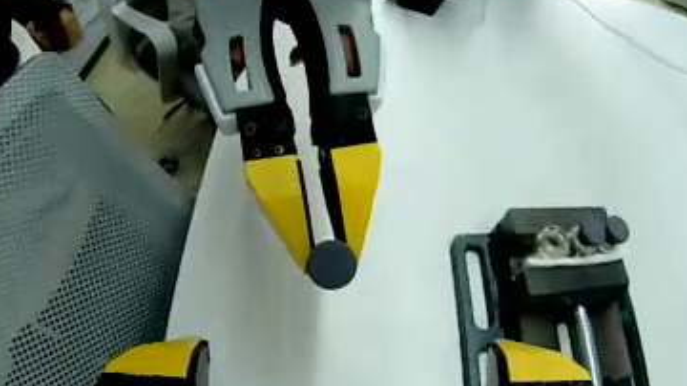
### Across, is the dark round rubber stopper at pixel [331, 266] bigger than 2 inches?
No

